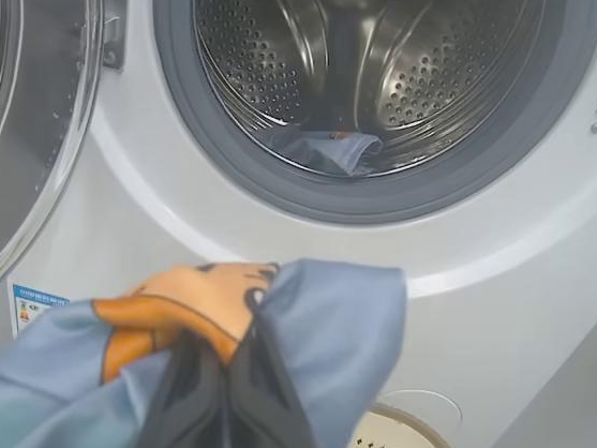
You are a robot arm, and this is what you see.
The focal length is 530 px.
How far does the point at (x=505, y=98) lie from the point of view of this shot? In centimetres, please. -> 45.9 centimetres.
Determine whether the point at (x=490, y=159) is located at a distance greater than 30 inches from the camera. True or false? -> False.
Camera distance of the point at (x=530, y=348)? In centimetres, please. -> 54.2 centimetres.
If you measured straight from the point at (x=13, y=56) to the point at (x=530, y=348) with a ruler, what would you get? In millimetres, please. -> 513 millimetres.
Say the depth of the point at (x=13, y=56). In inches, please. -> 11.3 inches.
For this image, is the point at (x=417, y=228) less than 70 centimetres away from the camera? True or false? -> True.
